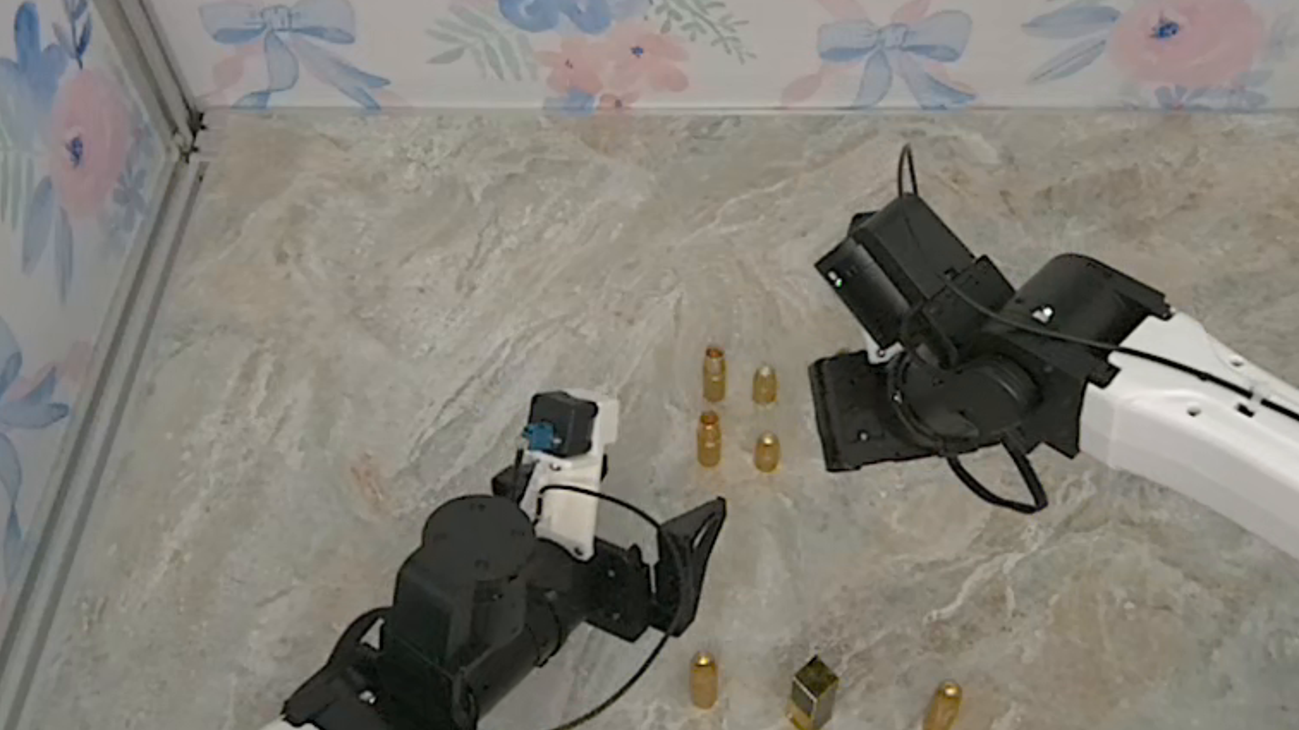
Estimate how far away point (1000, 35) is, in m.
1.209
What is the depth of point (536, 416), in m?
0.722
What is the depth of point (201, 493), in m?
0.981
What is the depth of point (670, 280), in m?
1.114
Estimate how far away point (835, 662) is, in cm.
90.6
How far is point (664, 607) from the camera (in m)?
0.746
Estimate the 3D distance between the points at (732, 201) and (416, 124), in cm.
31.8
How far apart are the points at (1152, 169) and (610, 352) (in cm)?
53.9
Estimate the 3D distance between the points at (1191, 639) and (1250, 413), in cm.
46.0
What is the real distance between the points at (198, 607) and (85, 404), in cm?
26.5
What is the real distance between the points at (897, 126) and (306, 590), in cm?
66.7
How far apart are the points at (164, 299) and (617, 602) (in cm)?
60.3
